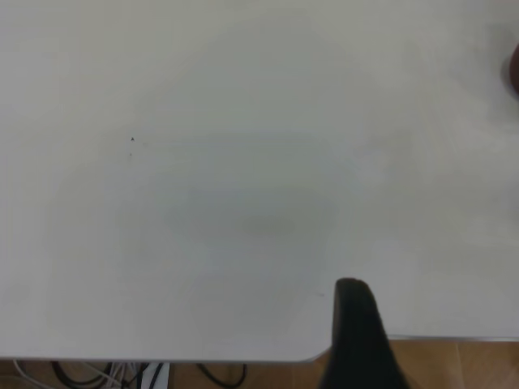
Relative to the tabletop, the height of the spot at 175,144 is 0.0 in.
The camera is 18.5 in above the tabletop.
